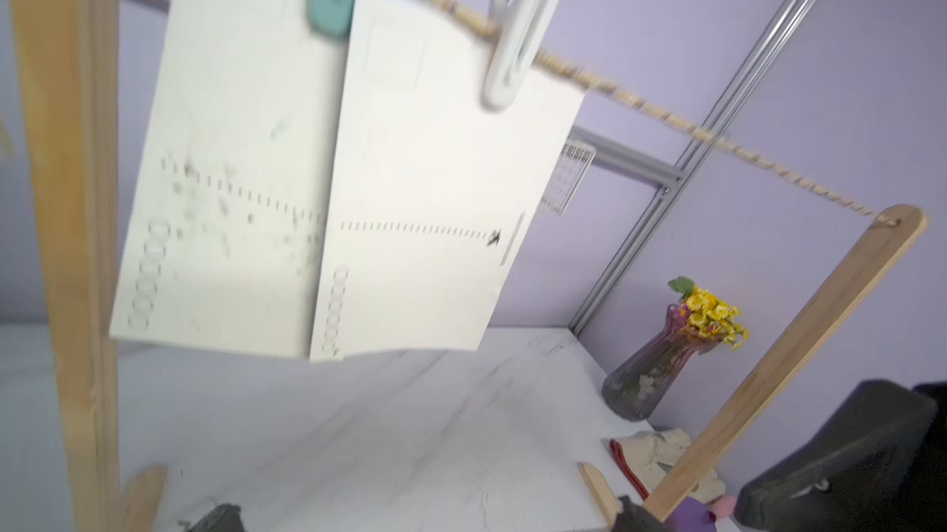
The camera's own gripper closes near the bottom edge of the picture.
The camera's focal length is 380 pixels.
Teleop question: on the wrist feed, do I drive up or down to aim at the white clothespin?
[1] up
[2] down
[1] up
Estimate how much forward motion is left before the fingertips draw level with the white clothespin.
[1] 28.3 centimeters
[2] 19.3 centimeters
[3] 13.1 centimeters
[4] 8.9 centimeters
[4] 8.9 centimeters
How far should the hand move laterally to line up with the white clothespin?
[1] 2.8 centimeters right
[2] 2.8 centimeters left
[1] 2.8 centimeters right
